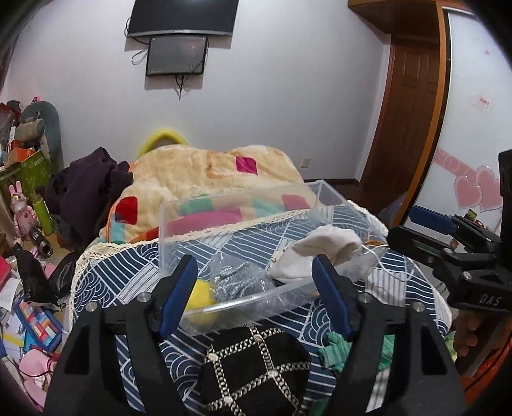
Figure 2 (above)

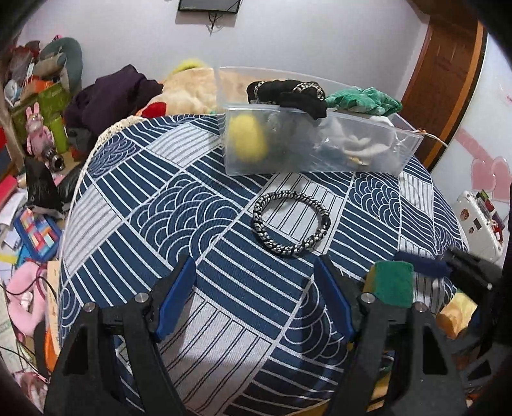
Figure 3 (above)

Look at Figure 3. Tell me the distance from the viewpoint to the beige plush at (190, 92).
Somewhere near 56.4cm.
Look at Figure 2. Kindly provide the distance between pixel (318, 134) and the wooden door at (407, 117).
Roughly 103.6cm in a straight line.
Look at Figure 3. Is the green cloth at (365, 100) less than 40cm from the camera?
yep
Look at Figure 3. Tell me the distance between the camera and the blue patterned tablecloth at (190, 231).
It's 14.6cm away.
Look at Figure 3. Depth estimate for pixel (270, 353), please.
Maybe 9.7cm.
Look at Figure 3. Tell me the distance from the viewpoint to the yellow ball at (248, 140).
The yellow ball at (248, 140) sits about 16.0cm away.
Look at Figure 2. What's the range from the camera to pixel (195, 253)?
Maybe 27.3cm.
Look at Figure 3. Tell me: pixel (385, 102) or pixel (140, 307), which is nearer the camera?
Pixel (140, 307).
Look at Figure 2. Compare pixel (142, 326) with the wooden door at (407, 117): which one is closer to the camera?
pixel (142, 326)
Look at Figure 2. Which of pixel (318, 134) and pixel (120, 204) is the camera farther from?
Farther: pixel (318, 134)
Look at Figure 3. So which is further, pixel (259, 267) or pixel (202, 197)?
I think pixel (202, 197).
